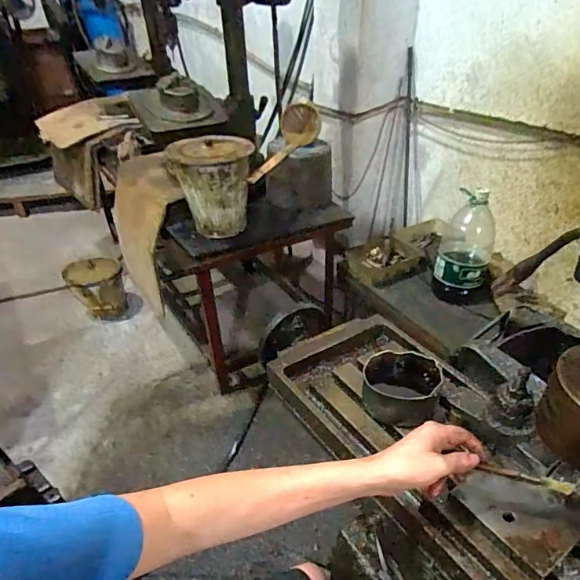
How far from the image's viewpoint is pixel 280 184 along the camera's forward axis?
1730 mm

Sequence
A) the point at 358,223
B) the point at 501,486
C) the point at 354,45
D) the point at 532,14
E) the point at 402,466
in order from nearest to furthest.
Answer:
the point at 402,466
the point at 501,486
the point at 532,14
the point at 354,45
the point at 358,223

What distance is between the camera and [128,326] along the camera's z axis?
7.299 feet

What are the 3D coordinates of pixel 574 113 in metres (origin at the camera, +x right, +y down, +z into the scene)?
(0.913, -0.542, 1.522)

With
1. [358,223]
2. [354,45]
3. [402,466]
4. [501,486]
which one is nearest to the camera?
[402,466]

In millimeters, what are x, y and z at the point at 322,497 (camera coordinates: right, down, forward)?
(33, 208, 420)

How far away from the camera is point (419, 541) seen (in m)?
0.490

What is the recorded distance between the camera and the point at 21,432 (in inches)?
65.89

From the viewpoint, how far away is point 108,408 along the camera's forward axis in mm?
1796

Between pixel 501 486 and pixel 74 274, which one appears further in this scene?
pixel 74 274

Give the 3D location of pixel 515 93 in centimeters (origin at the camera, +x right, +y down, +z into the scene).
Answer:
(79.6, -66.3, 170.1)

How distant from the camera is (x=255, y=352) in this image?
193.7 cm

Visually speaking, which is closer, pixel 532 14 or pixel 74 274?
pixel 532 14

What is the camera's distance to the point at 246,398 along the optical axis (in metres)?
1.816

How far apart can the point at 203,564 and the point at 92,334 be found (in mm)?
1283

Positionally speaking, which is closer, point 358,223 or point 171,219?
point 171,219

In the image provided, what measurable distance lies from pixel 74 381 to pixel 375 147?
1.694m

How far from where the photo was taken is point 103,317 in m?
2.288

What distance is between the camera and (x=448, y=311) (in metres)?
1.598

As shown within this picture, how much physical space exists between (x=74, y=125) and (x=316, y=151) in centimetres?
120.8

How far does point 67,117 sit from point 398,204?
61.04 inches

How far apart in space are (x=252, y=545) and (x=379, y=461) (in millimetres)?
1075

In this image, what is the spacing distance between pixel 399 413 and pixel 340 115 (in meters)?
1.893
